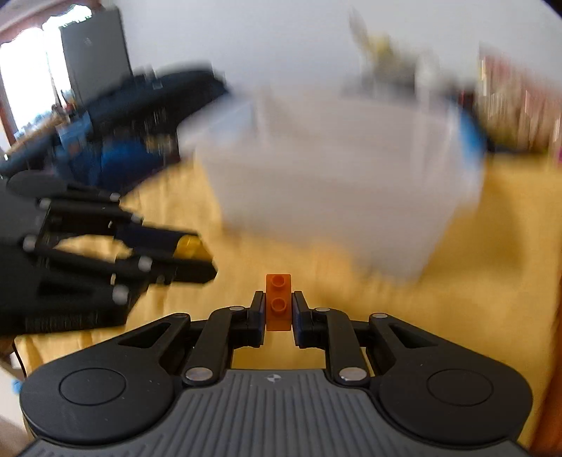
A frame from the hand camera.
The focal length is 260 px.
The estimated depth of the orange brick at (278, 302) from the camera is five inches.
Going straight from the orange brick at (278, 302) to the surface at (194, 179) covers thirteen inches.
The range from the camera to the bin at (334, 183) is six inches.
